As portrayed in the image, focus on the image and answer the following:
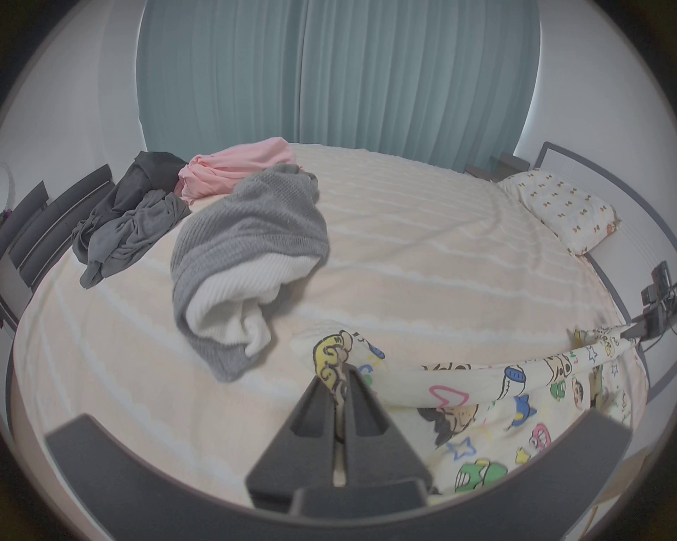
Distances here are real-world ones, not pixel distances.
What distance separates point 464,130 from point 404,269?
57.46 inches

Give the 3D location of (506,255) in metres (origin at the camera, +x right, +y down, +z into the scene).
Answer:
(0.332, -0.028, 0.279)

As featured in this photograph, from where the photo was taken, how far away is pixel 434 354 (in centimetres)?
14.7

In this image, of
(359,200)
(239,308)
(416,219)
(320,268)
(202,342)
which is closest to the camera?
(202,342)

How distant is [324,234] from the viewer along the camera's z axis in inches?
8.92

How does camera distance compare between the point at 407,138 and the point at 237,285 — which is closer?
the point at 237,285

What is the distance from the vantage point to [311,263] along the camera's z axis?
197 mm

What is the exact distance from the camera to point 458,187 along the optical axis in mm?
590

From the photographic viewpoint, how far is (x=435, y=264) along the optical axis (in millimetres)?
241

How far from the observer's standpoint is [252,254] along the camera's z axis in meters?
0.124

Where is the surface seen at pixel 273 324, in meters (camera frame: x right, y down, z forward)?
(-0.060, 0.051, 0.163)

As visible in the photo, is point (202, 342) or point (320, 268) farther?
point (320, 268)

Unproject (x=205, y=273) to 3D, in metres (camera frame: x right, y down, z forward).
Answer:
(-0.084, 0.002, 0.101)

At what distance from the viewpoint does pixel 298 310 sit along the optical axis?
0.579 ft

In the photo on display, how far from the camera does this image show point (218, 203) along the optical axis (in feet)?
0.425

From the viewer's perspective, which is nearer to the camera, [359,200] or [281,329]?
[281,329]

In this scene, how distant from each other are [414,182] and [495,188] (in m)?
0.674

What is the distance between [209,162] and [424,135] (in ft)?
4.368

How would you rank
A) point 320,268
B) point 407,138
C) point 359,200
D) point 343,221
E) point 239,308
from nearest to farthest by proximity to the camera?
point 239,308, point 320,268, point 343,221, point 359,200, point 407,138

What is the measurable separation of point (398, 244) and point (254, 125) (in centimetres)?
145.5

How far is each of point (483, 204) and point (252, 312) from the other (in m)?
0.712

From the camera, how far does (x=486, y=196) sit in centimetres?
59.6

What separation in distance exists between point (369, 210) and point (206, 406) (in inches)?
14.47
